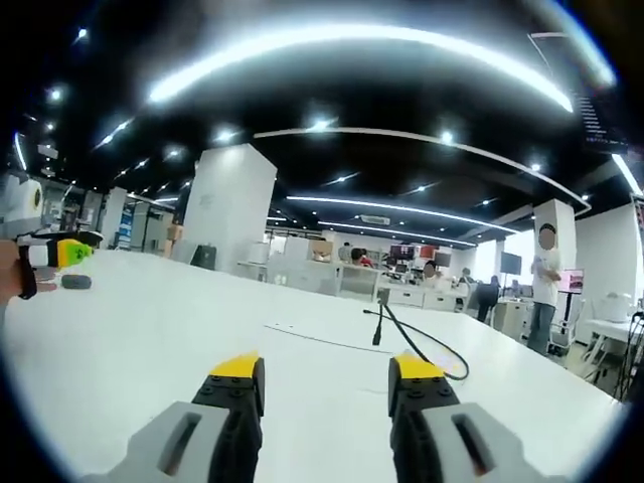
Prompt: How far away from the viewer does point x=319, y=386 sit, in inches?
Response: 9.9 inches

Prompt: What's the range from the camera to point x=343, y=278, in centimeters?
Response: 233.7 centimeters

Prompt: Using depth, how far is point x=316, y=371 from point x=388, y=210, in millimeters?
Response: 5382 millimeters

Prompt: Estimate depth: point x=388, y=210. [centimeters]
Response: 523.5 centimeters

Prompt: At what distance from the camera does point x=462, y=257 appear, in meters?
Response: 5.339 meters

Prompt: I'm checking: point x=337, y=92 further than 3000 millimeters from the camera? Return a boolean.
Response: false

